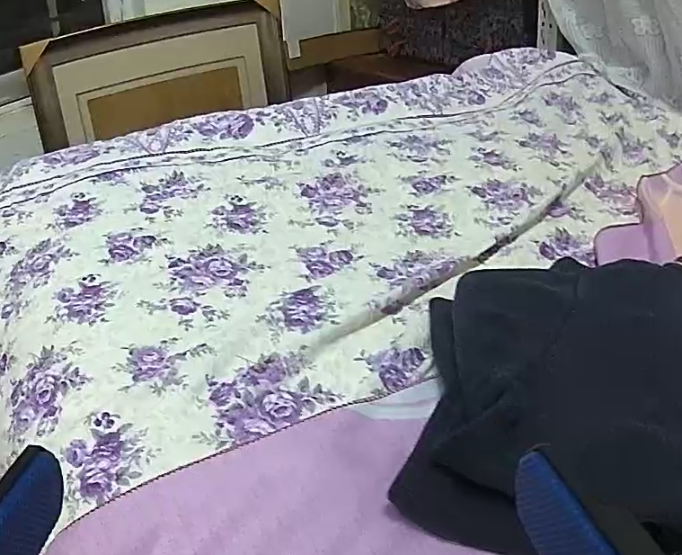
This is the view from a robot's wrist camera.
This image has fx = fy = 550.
point (411, 417) or point (420, 450) farther away:
Point (411, 417).
point (181, 110) or point (462, 299) farther away:
Point (181, 110).
point (116, 111) or point (15, 377) farther away:
Point (116, 111).
camera depth of point (523, 44):
1135 mm.
point (462, 299) ↔ point (523, 44) distance:
1027 mm.
est. distance point (411, 417) to point (15, 377):
266 mm.
